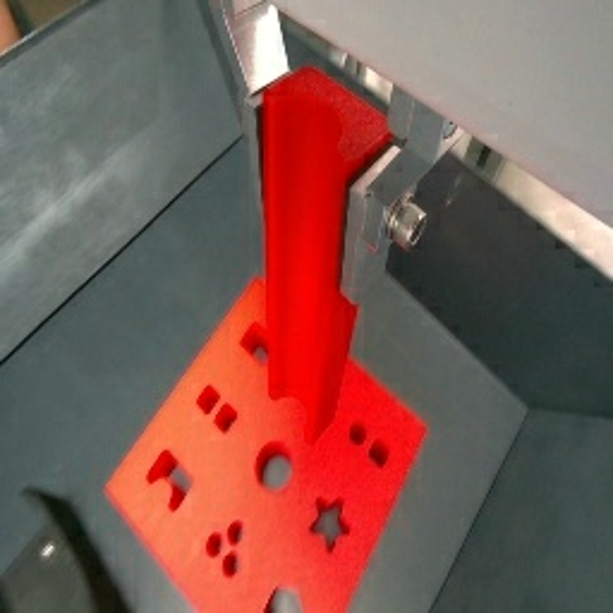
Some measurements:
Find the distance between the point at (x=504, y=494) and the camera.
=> 39.0 centimeters
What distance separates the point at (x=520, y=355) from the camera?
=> 41.2 centimeters
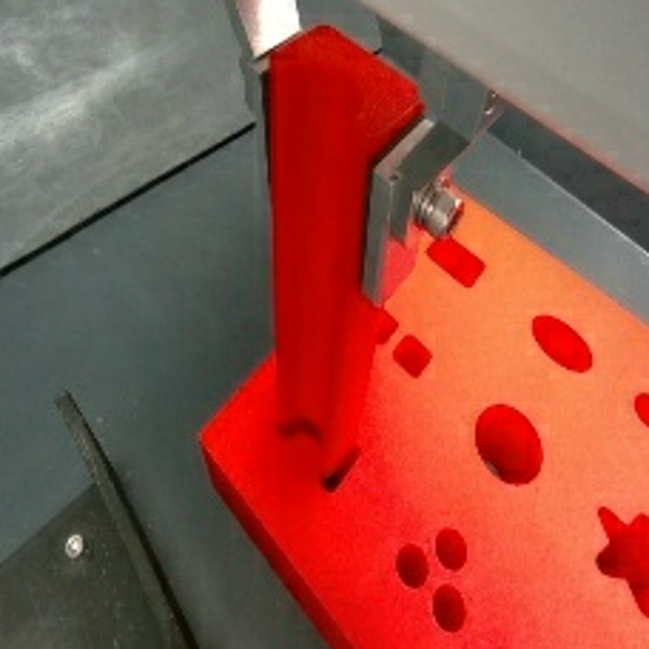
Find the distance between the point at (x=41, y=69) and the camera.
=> 34.6 centimeters
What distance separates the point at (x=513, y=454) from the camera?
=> 26.3 centimeters
